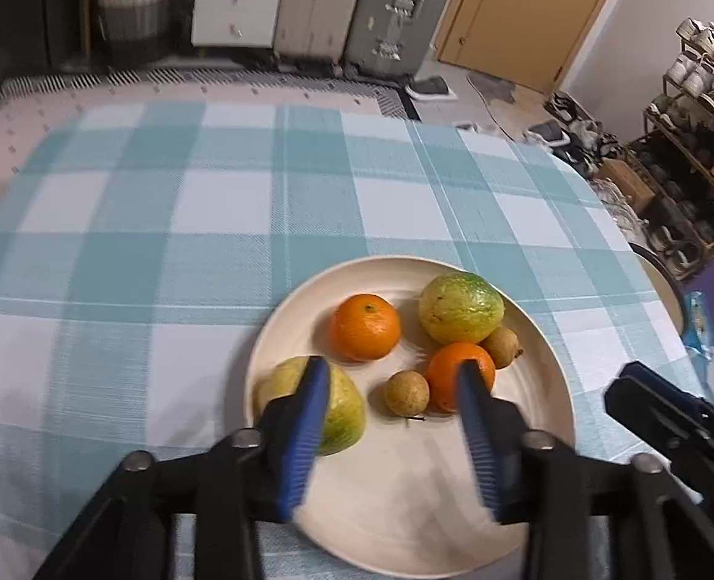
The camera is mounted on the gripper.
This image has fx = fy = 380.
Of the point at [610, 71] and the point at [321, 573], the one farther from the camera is the point at [610, 71].
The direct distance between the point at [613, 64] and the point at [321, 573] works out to 341.8 centimeters.
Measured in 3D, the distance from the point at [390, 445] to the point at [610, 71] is 329.7 centimeters.
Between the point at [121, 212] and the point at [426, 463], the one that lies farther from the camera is the point at [121, 212].
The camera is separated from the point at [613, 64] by 207.9 centimeters.
